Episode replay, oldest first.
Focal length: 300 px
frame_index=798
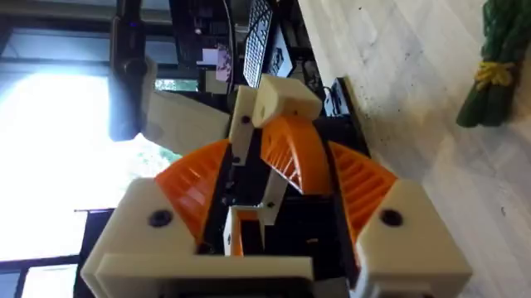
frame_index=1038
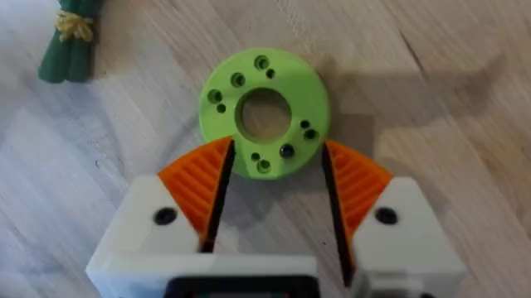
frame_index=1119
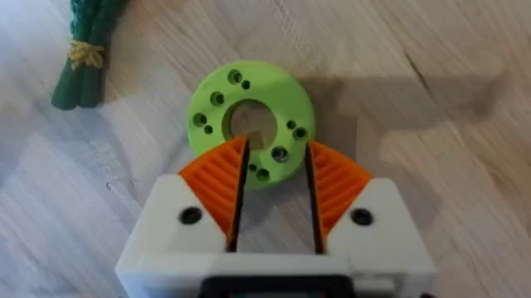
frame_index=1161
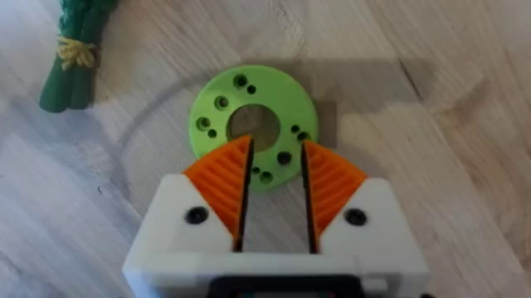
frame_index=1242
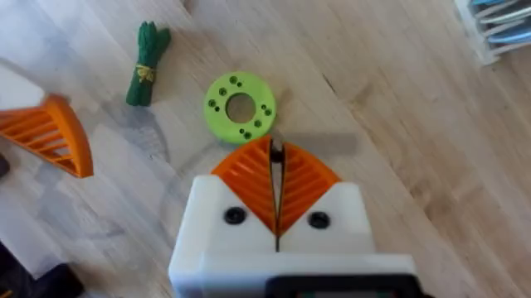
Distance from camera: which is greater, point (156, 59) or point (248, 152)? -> Point (156, 59).
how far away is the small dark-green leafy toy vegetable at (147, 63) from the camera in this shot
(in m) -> 0.36 m.
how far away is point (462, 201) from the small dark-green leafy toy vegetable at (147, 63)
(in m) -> 0.45 m.
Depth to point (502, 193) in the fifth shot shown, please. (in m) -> 0.43 m.
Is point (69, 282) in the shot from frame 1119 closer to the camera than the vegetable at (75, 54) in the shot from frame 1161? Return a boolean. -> False
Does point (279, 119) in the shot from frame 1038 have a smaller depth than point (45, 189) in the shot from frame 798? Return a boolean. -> True
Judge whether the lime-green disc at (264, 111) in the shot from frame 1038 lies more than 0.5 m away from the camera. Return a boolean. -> False
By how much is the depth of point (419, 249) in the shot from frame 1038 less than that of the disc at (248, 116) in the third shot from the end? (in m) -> 0.09 m.
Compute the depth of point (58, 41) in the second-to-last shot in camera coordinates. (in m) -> 0.19 m.
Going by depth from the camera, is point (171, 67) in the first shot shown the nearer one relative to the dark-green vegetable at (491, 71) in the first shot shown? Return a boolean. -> False
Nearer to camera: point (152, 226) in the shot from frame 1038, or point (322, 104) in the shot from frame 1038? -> Point (152, 226) in the shot from frame 1038.
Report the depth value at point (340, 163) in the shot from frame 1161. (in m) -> 0.18 m.
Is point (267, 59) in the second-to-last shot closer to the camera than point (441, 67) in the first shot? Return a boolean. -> True
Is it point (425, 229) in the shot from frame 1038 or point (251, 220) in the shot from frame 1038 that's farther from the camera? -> Point (251, 220) in the shot from frame 1038.
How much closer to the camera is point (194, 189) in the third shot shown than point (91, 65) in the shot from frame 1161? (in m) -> 0.07 m.
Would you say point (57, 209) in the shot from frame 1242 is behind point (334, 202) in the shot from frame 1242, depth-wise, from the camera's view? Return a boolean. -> True
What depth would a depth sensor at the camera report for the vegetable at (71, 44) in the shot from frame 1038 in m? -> 0.21 m.
